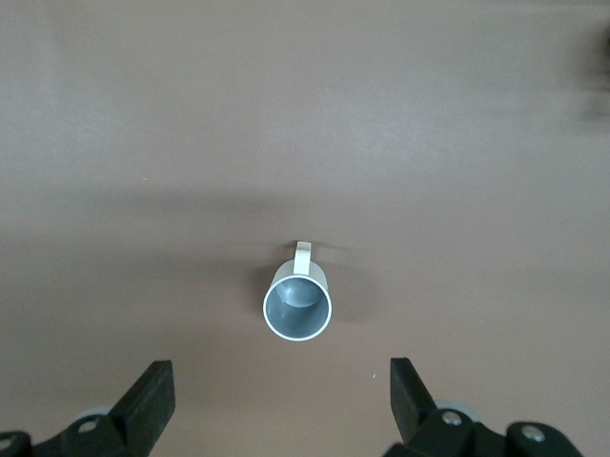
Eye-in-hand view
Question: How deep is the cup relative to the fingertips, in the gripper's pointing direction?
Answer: 355 mm.

